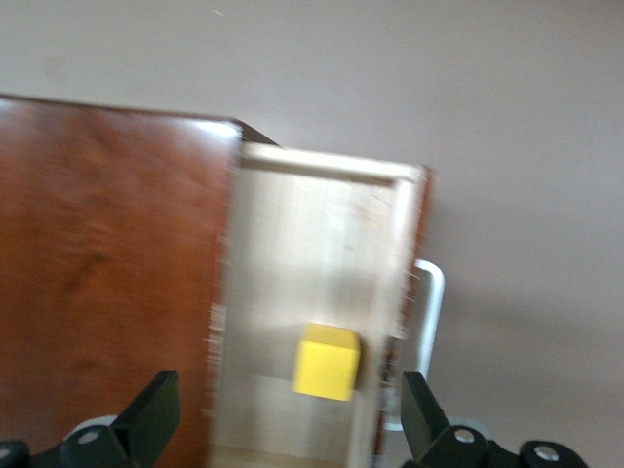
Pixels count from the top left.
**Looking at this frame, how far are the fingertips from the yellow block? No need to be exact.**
18 centimetres

